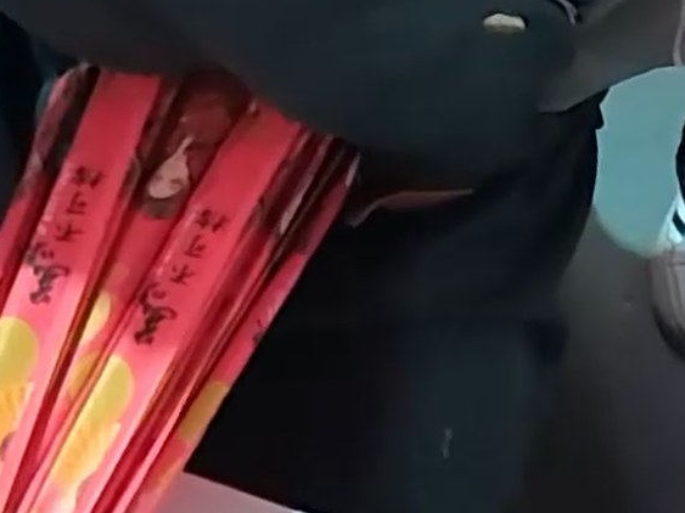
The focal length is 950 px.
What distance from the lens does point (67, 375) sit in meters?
0.37

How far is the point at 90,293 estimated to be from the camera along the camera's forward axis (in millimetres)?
383

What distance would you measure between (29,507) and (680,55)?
0.878 ft

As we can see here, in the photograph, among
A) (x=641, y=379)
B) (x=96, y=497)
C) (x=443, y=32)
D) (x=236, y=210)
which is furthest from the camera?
(x=641, y=379)

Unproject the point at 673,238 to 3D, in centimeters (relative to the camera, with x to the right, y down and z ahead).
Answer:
(31.5, -1.6, 87.5)

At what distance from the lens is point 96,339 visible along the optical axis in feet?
1.24

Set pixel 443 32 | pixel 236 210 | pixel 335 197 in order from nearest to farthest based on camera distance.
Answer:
pixel 443 32
pixel 236 210
pixel 335 197

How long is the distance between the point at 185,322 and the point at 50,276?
0.177ft

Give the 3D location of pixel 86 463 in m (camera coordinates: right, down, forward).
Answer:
(-0.088, 0.072, 0.354)

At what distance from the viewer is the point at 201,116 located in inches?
17.08

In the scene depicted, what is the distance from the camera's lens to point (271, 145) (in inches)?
16.23

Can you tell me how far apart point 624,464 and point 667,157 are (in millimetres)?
293

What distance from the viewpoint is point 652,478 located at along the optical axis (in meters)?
0.88

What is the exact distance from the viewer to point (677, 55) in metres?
0.30

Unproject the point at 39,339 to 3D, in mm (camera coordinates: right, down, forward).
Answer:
(-110, 29, 367)

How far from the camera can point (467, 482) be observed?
488 millimetres

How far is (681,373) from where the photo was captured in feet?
2.97

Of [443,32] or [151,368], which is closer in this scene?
[443,32]

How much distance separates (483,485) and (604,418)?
1.440 feet

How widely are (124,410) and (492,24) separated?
19.9 centimetres

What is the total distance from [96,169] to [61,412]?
0.331 ft

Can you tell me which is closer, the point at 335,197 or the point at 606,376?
the point at 335,197
